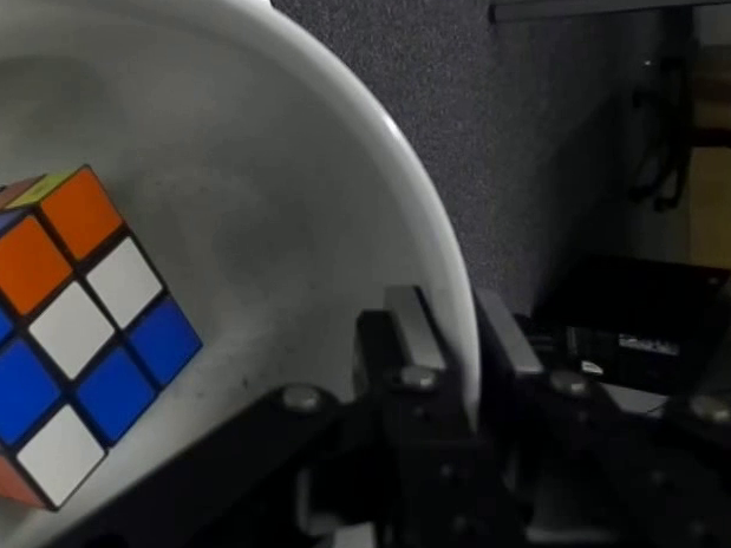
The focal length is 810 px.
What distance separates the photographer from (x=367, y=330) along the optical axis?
151 mm

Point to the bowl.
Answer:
(271, 190)

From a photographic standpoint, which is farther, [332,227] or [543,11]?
[543,11]

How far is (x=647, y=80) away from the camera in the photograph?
3246 mm

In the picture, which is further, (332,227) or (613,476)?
(332,227)

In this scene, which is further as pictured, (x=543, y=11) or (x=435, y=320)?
(x=543, y=11)

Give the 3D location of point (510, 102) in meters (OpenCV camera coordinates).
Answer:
(0.389, -0.471, 2.275)

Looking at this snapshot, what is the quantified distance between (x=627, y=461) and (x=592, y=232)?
9.533 feet

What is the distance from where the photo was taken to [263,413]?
0.119 metres

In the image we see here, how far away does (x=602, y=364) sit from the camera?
2.537 metres

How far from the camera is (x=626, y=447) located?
0.362 ft

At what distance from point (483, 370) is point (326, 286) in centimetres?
5.6

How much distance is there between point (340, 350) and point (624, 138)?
309.2cm

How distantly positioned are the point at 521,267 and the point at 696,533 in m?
2.383

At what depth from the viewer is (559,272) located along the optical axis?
8.853 feet

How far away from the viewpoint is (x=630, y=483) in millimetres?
102

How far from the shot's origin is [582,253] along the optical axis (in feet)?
9.330

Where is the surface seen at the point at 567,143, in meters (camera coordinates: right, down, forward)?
(0.625, -0.413, 2.649)
